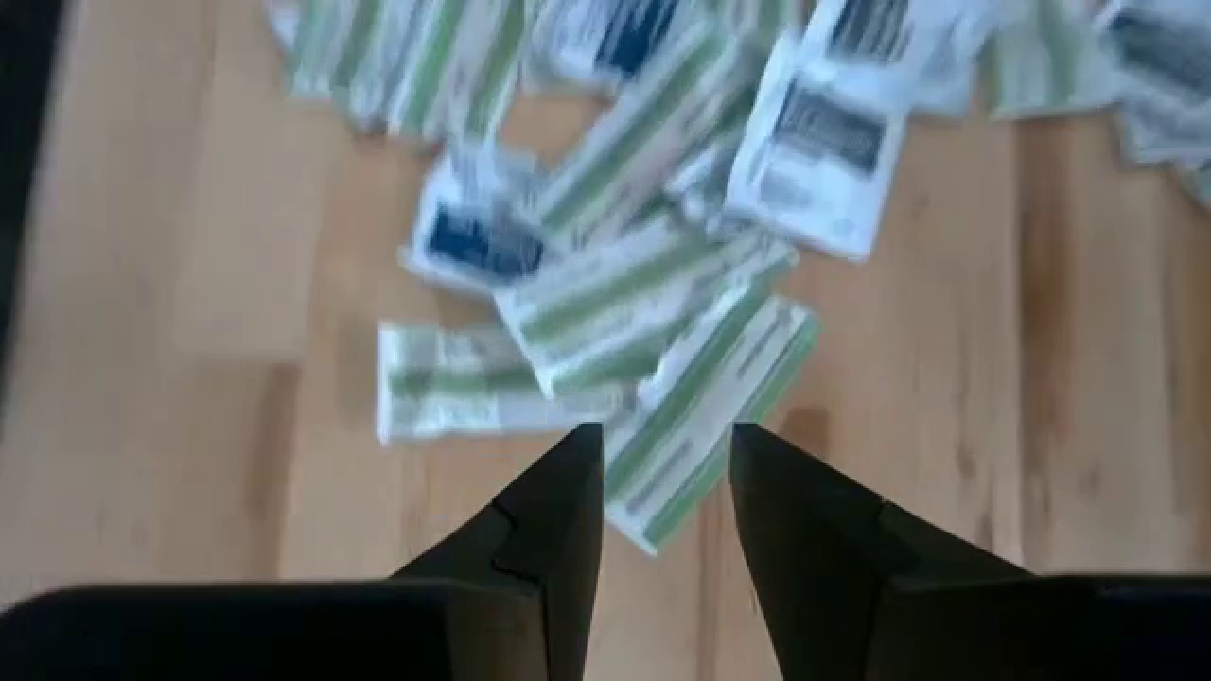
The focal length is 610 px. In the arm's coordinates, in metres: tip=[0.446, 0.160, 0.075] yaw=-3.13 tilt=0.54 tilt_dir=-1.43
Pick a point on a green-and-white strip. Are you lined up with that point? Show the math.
Green-and-white strip: pixel (710, 405)
Where the gripper would land: (669, 448)
Error right in the image: about 0.013 m
Error up in the image: about 0.013 m
Image right, in the arm's axes = (cos(yaw), sin(yaw)) = (cos(-3.13), sin(-3.13)) = (-1.000, -0.012)
Image up, in the arm's axes = (-sin(yaw), cos(yaw)) = (0.012, -1.000)
Move = error right * image right + error up * image up = 0.013 * (-1.000, -0.012) + 0.013 * (0.012, -1.000) = (-0.013, -0.013) m
Target = tip + move = (0.446, 0.160) + (-0.013, -0.013) = (0.433, 0.147) m
Distance to move = sqrt((-0.013)^2 + (-0.013)^2) = 0.018 m
Lined up (within 0.02 m)? 0.018 < 0.02, so yes
